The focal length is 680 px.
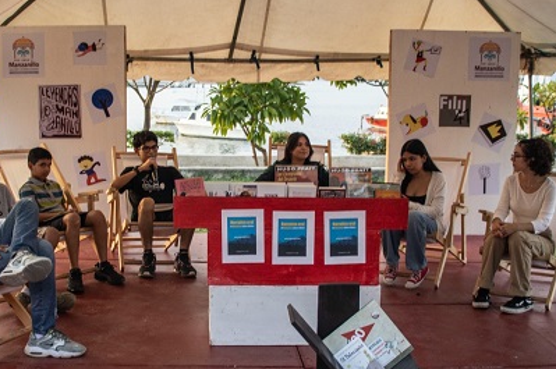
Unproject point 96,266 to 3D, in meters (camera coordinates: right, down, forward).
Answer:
(-1.40, 0.63, 5.15)

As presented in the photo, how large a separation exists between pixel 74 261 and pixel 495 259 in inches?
117

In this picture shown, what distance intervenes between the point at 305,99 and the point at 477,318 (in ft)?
21.8

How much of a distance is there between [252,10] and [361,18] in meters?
1.20

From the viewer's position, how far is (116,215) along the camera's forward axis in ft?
18.4

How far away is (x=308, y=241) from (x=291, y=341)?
59 cm

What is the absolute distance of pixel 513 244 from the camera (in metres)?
4.62

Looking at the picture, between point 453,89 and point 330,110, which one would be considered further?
point 330,110

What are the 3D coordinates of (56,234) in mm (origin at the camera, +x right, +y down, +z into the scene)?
(-1580, 358, 4745)

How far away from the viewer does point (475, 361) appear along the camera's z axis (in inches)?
146

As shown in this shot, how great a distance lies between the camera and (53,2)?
6.84 m

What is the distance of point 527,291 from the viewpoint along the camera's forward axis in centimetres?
463

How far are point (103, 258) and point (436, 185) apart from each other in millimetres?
2620

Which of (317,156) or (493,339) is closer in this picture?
(493,339)

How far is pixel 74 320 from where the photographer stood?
4.20 metres

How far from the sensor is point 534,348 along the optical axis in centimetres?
393

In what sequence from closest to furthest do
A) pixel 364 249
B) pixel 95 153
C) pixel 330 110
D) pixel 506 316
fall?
1. pixel 364 249
2. pixel 506 316
3. pixel 95 153
4. pixel 330 110

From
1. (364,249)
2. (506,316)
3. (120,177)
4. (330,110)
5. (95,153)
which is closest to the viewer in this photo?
(364,249)

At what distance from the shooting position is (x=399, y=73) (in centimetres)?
694

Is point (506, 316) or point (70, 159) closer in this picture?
point (506, 316)

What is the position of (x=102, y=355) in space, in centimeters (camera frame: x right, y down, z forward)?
(-95, 92, 359)

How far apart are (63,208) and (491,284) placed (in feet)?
10.3

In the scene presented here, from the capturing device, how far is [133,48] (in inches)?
320
